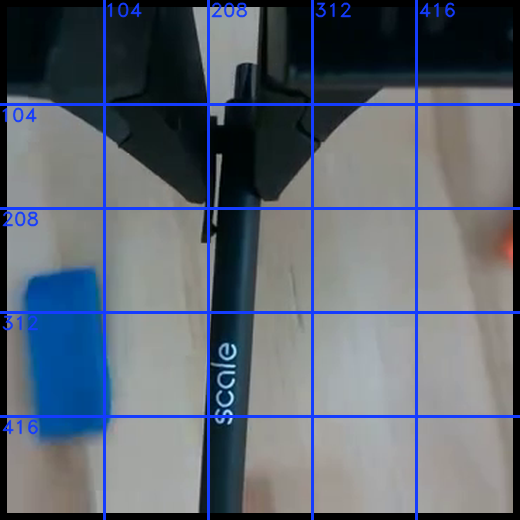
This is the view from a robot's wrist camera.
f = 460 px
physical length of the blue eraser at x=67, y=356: 0.05 m
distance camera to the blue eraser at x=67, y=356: 0.14 m
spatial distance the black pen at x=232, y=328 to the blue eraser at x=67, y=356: 0.07 m
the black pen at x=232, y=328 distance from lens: 0.09 m
